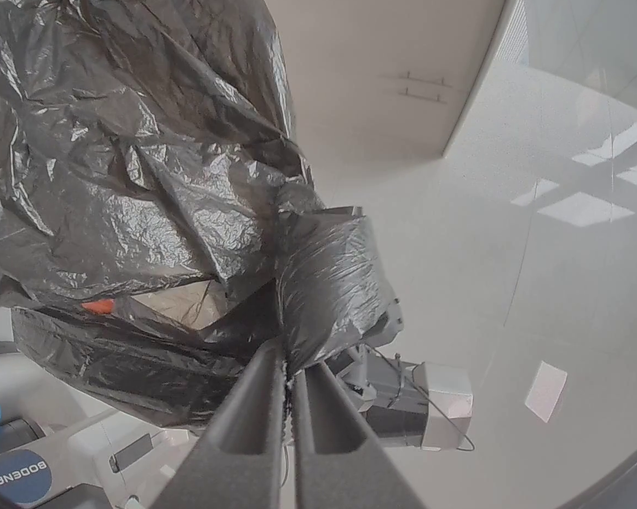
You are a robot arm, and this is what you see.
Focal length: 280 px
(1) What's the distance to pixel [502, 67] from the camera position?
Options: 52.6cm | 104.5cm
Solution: 104.5cm
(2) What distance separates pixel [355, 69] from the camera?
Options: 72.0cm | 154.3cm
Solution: 72.0cm
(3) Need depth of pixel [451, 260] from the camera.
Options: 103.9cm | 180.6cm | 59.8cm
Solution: 103.9cm
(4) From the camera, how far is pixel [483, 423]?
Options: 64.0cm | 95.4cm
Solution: 95.4cm
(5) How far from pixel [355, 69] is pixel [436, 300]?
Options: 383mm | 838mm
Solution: 838mm
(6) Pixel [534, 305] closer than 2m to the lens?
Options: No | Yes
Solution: Yes
